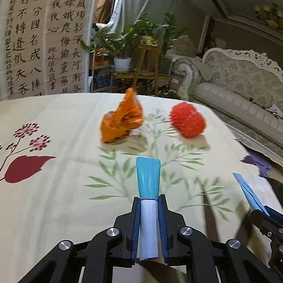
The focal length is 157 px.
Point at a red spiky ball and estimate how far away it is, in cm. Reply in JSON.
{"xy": [188, 120], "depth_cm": 26.5}
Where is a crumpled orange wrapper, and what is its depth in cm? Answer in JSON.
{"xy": [121, 121], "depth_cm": 23.5}
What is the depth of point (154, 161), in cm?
15.0
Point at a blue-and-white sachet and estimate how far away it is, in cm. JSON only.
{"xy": [148, 180], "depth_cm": 13.1}
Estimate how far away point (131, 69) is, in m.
1.184
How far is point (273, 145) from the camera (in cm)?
124.8
